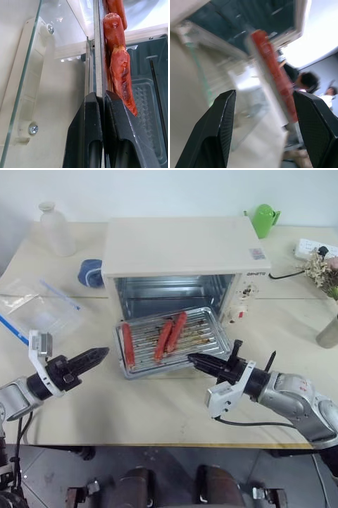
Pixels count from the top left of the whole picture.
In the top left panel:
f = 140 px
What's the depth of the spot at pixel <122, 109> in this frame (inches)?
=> 2.7 inches
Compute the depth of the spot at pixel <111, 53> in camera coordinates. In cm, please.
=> 11.9 centimetres
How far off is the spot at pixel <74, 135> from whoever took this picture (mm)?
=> 60 millimetres
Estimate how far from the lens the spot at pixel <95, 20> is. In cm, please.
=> 11.1 centimetres
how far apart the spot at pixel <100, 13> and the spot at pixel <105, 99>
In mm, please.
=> 80 millimetres
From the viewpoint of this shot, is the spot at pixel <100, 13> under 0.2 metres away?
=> yes
